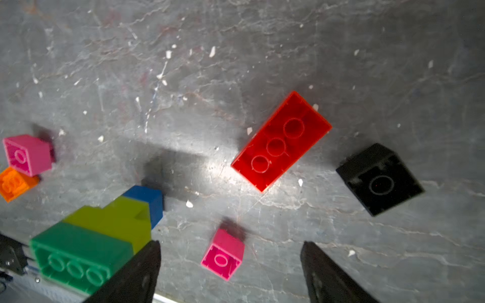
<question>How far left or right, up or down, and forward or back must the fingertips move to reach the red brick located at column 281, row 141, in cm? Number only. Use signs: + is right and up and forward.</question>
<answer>[3.2, 4.1, 4.5]</answer>
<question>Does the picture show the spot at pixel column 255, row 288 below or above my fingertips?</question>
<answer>below</answer>
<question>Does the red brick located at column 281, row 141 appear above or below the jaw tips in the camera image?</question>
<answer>above</answer>
